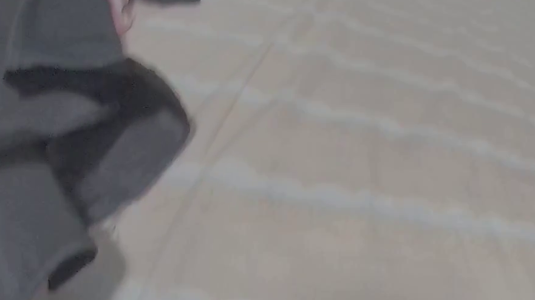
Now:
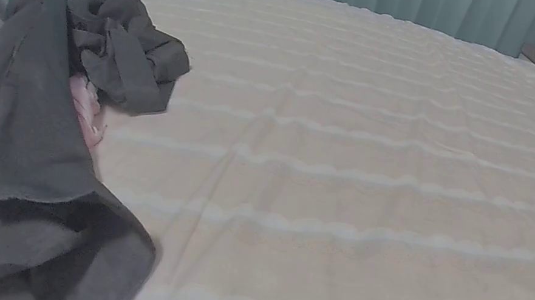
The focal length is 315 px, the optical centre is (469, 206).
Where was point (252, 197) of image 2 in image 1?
[293, 84]
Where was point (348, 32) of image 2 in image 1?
out of view
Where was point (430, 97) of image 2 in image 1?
[468, 16]
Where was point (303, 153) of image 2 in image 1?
[344, 49]
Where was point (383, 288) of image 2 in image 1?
[426, 181]
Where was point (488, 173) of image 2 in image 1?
[526, 93]
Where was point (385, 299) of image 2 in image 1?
[428, 191]
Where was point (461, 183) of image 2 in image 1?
[500, 98]
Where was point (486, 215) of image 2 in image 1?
[524, 130]
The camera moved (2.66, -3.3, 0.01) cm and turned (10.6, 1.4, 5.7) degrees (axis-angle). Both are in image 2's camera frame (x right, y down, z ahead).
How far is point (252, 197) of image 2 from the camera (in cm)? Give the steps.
Same point in image 1: (293, 84)
Lens distortion: too large to triangulate
Estimated depth ≈ 22.7 cm
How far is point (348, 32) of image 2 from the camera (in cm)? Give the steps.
Same point in image 1: out of view, so can't triangulate
Estimated depth ≈ 65.2 cm
